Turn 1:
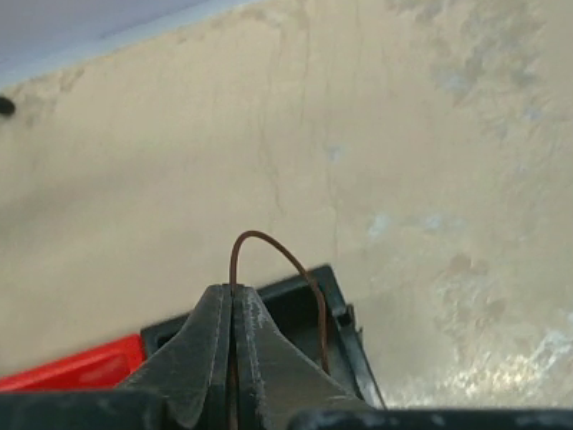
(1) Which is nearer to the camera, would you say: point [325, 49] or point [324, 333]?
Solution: point [324, 333]
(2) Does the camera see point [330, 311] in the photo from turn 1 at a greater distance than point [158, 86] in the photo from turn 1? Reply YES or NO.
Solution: NO
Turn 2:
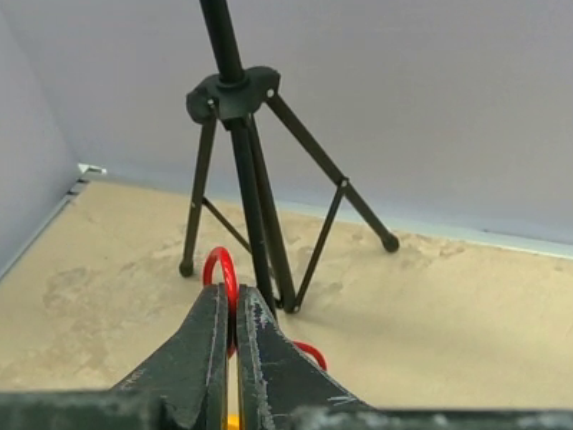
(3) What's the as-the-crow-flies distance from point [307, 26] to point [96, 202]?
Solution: 0.427 m
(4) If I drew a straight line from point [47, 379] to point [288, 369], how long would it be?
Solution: 0.620 m
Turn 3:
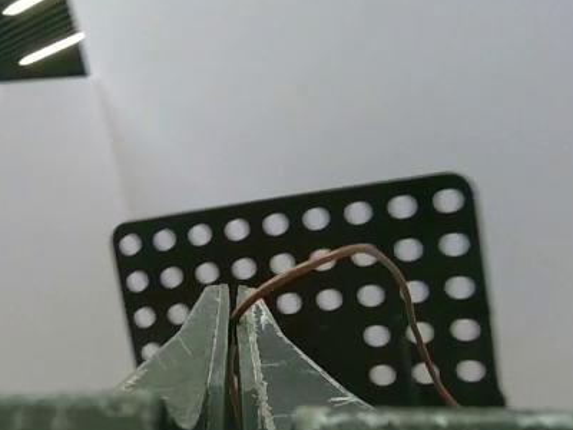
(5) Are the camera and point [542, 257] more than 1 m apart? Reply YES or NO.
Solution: NO
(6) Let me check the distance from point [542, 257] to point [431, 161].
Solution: 0.175 m
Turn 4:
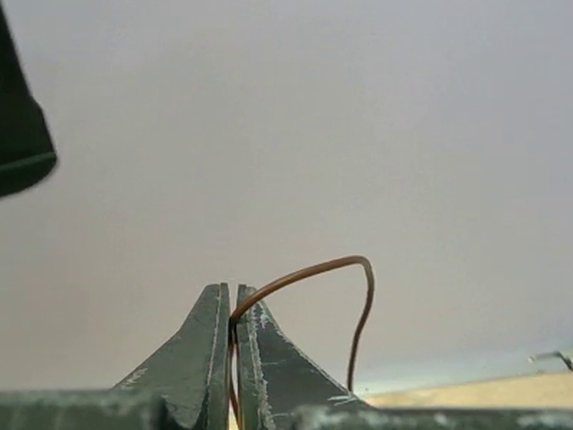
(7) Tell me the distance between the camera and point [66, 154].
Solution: 0.550 m
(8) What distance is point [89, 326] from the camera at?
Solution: 0.660 m
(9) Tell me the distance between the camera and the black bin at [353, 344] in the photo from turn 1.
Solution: 0.309 m
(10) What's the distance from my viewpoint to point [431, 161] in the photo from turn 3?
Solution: 0.740 m
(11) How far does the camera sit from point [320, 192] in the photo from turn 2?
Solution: 0.753 m
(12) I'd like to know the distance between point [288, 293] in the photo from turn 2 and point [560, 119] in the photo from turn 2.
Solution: 0.322 m
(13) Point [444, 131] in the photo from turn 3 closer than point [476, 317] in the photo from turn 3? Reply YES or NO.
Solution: NO
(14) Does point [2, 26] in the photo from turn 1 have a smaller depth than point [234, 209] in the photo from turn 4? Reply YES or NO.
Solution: YES
